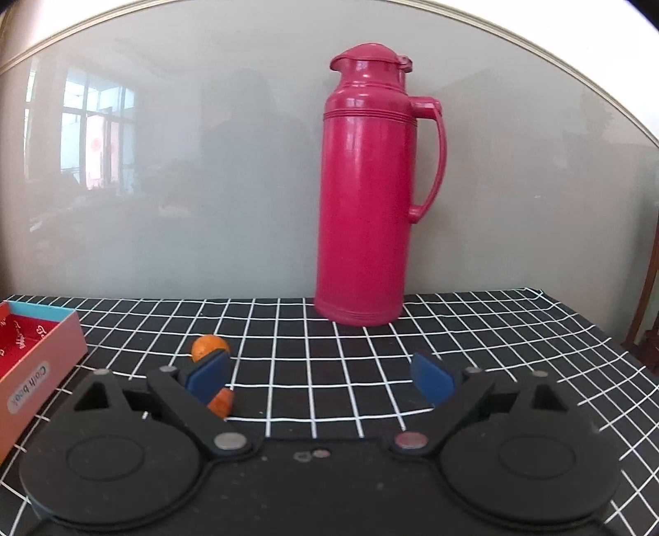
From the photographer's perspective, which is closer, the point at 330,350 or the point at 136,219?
the point at 330,350

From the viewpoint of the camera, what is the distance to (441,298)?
0.49 m

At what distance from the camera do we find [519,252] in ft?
1.74

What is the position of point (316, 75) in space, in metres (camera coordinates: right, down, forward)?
(-0.008, -0.314, 0.395)

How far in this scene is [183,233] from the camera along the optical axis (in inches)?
17.81

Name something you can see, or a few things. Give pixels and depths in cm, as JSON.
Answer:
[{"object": "pink thermos", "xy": [370, 190], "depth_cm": 35.6}]

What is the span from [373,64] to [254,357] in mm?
383

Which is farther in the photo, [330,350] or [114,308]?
[114,308]

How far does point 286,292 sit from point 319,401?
0.842 feet

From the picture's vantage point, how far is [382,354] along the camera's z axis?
0.34 m

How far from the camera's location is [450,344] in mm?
361

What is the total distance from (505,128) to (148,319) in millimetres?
683

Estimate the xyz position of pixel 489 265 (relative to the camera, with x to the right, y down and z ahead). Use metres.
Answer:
(0.322, -0.030, 0.530)

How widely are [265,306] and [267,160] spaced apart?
0.22 metres

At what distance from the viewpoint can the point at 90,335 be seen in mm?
327

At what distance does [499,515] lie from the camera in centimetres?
3.3

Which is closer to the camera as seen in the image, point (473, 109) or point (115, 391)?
point (115, 391)

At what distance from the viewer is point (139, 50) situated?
0.33 m
